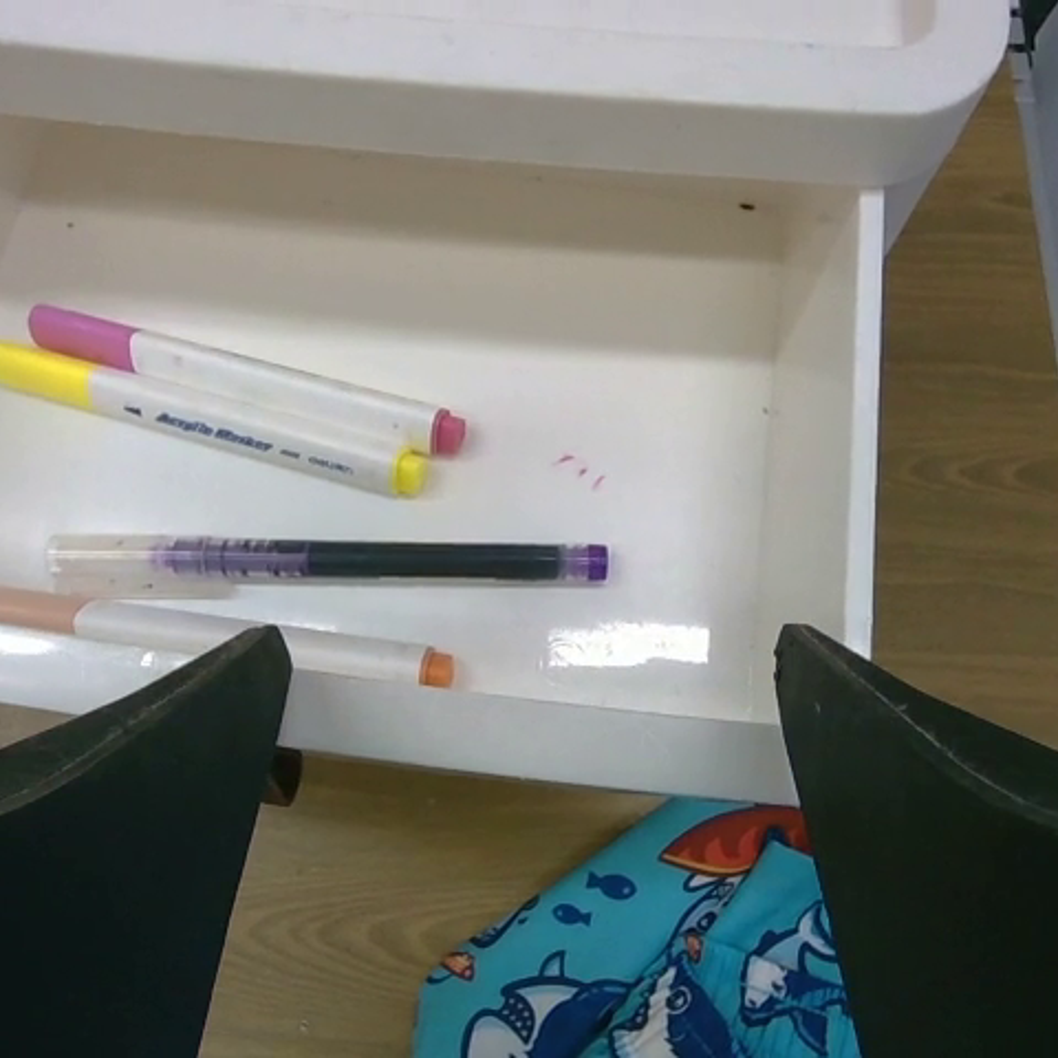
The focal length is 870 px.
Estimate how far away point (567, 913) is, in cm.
32.7
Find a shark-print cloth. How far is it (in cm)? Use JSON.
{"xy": [684, 946], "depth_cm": 32.2}
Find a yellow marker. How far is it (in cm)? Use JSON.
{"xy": [375, 463], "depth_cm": 22.6}
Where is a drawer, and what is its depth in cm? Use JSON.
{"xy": [651, 347], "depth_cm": 24.7}
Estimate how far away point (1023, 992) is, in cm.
7.0
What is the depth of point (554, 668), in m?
0.219
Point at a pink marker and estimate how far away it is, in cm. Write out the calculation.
Position in the image: (106, 342)
Endpoints: (30, 321), (464, 438)
Apparent span = sqrt((464 - 30)^2 + (438 - 321)^2) = 449 px
Physical span ≈ 12.4 cm
Depth = focal length * physical span / apparent span = 870 * 12.4 / 449 = 24.0 cm
